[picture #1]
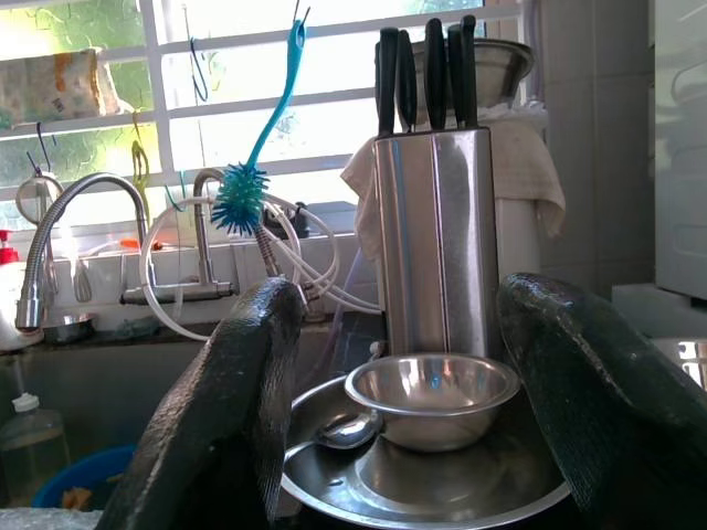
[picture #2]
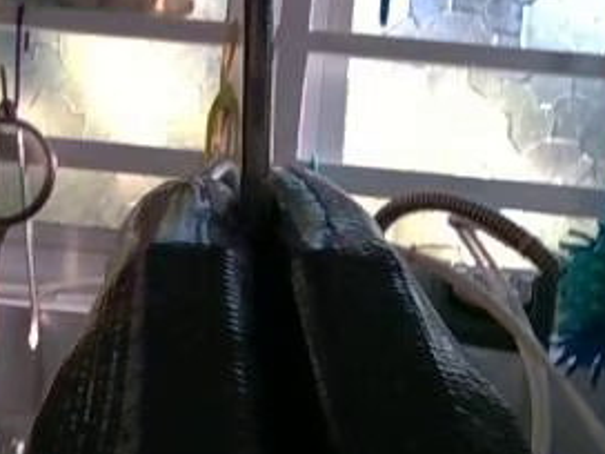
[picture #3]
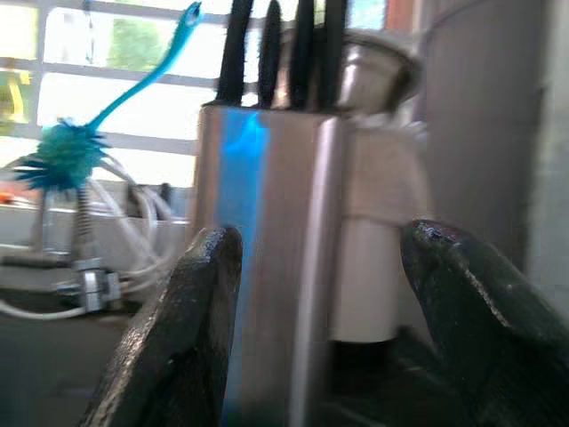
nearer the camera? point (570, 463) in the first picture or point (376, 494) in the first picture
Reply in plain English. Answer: That would be point (570, 463) in the first picture.
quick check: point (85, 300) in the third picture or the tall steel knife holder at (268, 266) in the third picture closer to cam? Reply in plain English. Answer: The tall steel knife holder at (268, 266) in the third picture is nearer.
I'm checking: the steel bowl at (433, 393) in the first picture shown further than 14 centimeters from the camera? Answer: yes
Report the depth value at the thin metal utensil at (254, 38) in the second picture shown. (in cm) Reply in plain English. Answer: It's roughly 9.6 centimeters from the lens.
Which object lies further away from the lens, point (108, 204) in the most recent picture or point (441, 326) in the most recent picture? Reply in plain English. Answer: The farther one is point (108, 204) in the most recent picture.
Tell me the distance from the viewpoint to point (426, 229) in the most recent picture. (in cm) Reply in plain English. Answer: Its depth is about 9.1 centimeters.
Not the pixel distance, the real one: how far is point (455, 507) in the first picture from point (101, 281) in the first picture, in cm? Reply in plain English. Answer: ~67.1 centimeters
